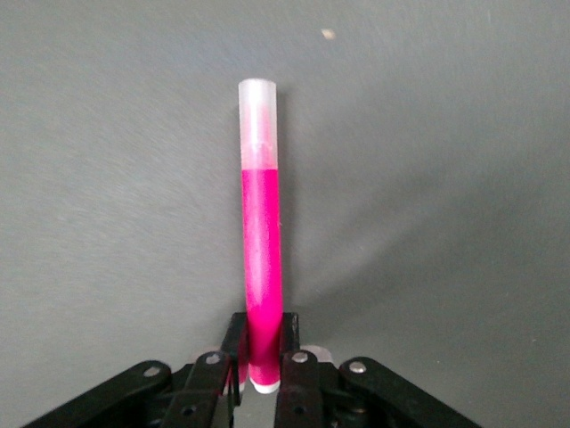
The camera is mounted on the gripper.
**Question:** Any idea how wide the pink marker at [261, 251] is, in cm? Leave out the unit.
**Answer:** 1.5

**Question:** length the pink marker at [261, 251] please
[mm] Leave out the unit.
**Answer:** 128

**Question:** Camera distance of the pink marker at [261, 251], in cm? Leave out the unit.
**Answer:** 13.8

